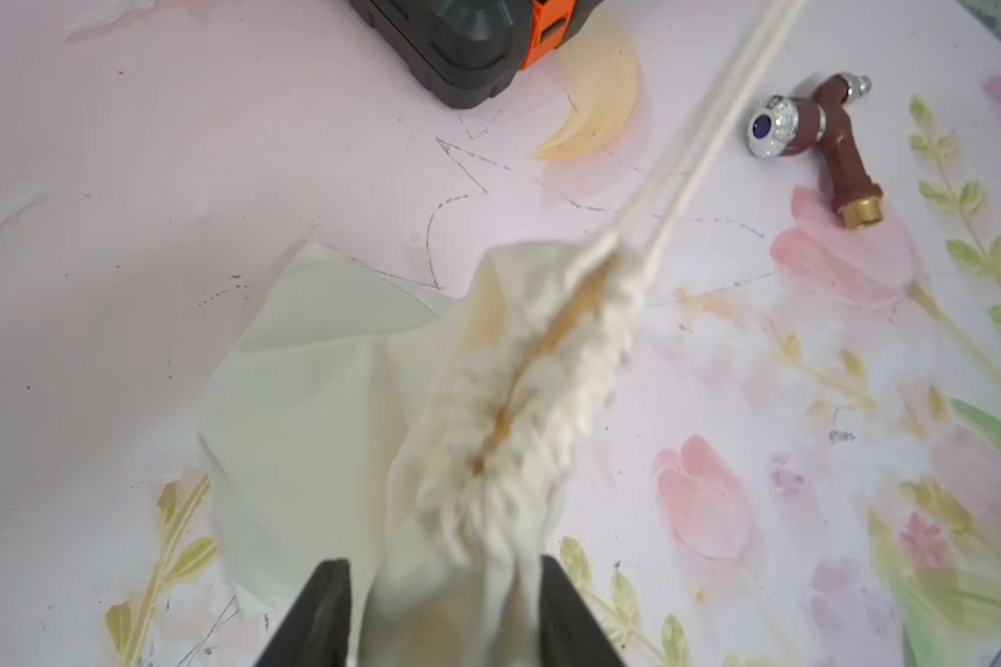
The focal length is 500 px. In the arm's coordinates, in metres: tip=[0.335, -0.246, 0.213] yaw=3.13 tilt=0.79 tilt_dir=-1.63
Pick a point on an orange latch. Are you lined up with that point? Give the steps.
Orange latch: at (547, 13)
Going straight down, the gripper lands at: (418, 516)
Offset right in the image ≈ 0.076 m
Offset up in the image ≈ 0.273 m
Image right, in the arm's axes = (cos(yaw), sin(yaw)) = (cos(3.13), sin(3.13)) = (-1.000, 0.012)
Image up, in the arm's axes = (-sin(yaw), cos(yaw)) = (-0.012, -1.000)
Move = offset right × image right + offset up × image up = 0.076 × (-1.000, 0.012) + 0.273 × (-0.012, -1.000) = (-0.079, -0.272) m
Goal = tip + move = (0.335, -0.246) + (-0.079, -0.272) = (0.256, -0.518) m
Length of the move = √((-0.079)² + (-0.272)²) = 0.283 m
Lined up (within 0.02 m)? 0.283 ≥ 0.02, so no
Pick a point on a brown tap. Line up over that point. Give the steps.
Brown tap: at (797, 125)
Going straight down, the gripper lands at: (418, 516)
Offset right in the image ≈ 0.249 m
Offset up in the image ≈ 0.227 m
Image right, in the arm's axes = (cos(yaw), sin(yaw)) = (cos(3.13), sin(3.13)) = (-1.000, 0.012)
Image up, in the arm's axes = (-sin(yaw), cos(yaw)) = (-0.012, -1.000)
Move = offset right × image right + offset up × image up = 0.249 × (-1.000, 0.012) + 0.227 × (-0.012, -1.000) = (-0.252, -0.224) m
Goal = tip + move = (0.335, -0.246) + (-0.252, -0.224) = (0.083, -0.470) m
Length of the move = √((-0.252)² + (-0.224)²) = 0.337 m
Lined up to begin with (within 0.02 m)? 0.337 ≥ 0.02, so no
